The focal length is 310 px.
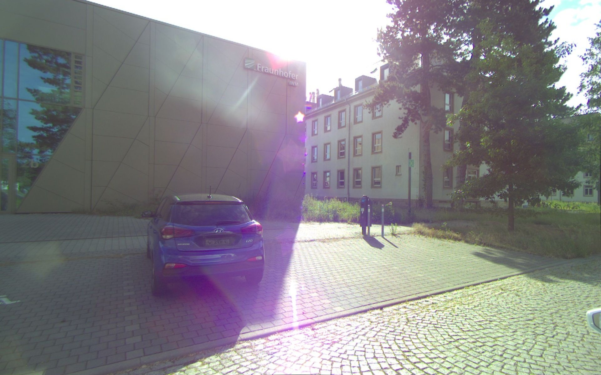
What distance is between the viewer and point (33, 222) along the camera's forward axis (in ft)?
35.5

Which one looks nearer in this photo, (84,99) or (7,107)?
(84,99)

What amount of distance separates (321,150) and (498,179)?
30.0 m

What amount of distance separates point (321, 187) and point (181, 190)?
81.4 ft

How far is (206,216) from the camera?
454 centimetres

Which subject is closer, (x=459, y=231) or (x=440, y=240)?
(x=440, y=240)

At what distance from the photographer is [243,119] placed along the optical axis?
19023mm

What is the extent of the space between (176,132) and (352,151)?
71.9 ft

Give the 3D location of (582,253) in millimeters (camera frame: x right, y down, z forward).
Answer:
(7708, 1699, 8492)

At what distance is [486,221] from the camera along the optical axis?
1421 centimetres

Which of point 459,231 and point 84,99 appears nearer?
point 459,231

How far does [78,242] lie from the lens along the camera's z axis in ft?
25.9

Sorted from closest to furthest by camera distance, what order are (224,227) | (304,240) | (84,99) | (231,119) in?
1. (224,227)
2. (304,240)
3. (84,99)
4. (231,119)

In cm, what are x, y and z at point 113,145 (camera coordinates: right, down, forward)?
(-955, -213, 1552)

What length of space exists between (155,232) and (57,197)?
1362 centimetres

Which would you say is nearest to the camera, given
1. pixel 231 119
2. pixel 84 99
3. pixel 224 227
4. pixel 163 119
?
pixel 224 227

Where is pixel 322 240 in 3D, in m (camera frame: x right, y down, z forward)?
(0.61, 1.49, 9.45)

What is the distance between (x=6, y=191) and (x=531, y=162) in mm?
20907

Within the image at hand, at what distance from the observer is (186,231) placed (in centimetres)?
444

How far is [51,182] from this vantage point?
1425 cm

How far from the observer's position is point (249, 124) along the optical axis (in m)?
19.2

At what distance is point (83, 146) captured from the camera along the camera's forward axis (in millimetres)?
14845

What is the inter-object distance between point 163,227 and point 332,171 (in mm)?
34184
